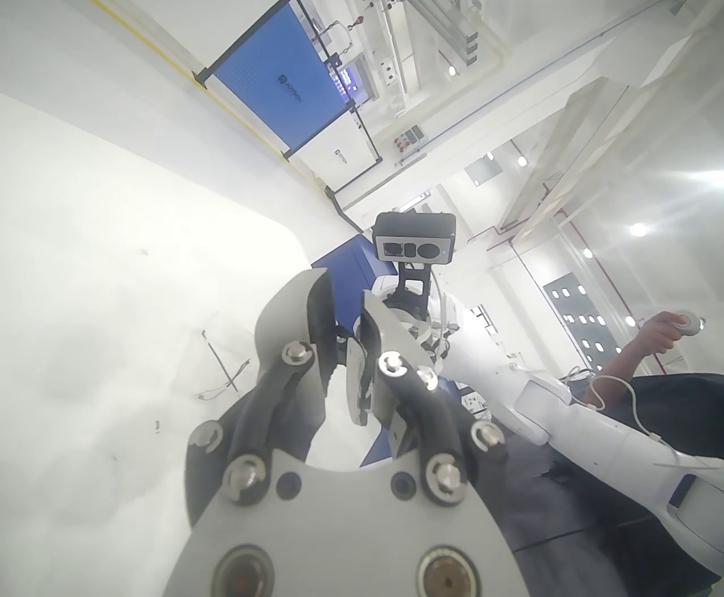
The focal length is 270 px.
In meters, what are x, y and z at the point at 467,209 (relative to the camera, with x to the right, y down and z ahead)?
(3.161, -2.426, 7.335)

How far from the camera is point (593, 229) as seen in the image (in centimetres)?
597.3

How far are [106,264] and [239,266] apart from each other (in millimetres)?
221

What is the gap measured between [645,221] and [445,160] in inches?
159.89

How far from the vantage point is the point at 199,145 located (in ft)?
6.33

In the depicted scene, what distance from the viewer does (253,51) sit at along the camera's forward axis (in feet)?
7.82

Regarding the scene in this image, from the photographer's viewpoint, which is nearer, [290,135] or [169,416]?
[169,416]

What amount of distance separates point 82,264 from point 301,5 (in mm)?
3241

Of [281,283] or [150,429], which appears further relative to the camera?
[281,283]

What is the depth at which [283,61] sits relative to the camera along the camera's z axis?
2579mm

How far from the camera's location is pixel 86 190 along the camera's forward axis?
293 millimetres

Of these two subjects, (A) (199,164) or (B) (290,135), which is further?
(B) (290,135)

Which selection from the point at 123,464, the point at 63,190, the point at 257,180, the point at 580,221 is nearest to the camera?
the point at 123,464

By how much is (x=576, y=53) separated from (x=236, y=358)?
18.807 ft

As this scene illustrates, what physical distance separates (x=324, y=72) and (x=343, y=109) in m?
0.58

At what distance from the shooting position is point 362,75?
15.175 ft

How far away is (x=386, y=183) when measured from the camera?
4579 millimetres

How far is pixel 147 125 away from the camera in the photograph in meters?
1.51

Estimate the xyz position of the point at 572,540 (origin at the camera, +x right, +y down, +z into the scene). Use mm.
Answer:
(406, 445, 447)

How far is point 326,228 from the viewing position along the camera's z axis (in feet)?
12.24

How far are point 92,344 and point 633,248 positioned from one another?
7.86 meters

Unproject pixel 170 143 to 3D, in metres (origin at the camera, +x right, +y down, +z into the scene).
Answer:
(-1.139, -0.972, 1.633)

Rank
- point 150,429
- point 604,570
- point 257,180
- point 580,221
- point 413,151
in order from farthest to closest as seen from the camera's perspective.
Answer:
point 580,221, point 413,151, point 257,180, point 604,570, point 150,429
